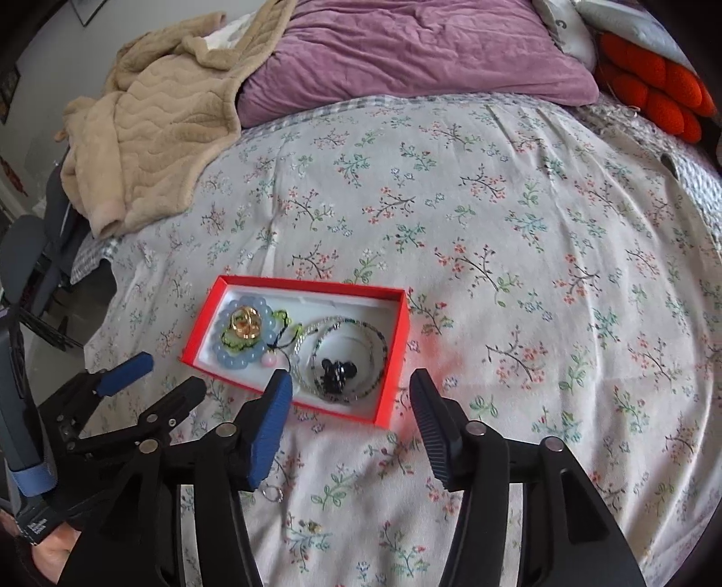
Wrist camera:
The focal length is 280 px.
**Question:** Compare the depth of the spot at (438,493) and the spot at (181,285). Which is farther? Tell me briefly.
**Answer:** Looks like the spot at (181,285).

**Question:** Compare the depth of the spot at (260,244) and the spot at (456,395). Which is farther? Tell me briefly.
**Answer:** Looks like the spot at (260,244).

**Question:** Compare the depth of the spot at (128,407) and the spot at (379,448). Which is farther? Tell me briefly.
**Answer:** Looks like the spot at (128,407).

